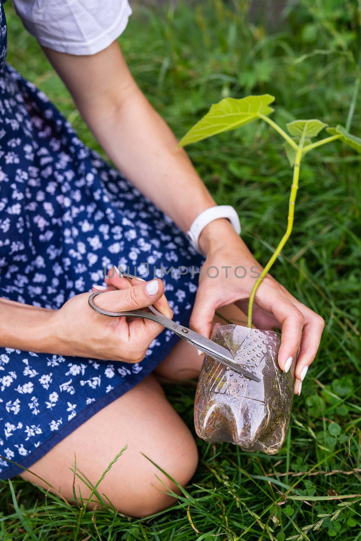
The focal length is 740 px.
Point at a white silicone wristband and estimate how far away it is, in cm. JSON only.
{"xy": [210, 218], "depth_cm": 85.0}
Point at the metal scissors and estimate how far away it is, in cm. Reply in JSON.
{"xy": [181, 333], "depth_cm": 70.4}
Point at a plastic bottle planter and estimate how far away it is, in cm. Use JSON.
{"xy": [245, 395], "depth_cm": 70.5}
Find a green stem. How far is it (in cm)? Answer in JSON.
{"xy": [287, 231], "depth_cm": 75.6}
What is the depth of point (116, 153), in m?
0.943
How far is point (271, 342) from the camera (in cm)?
72.8
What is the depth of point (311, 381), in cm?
90.6
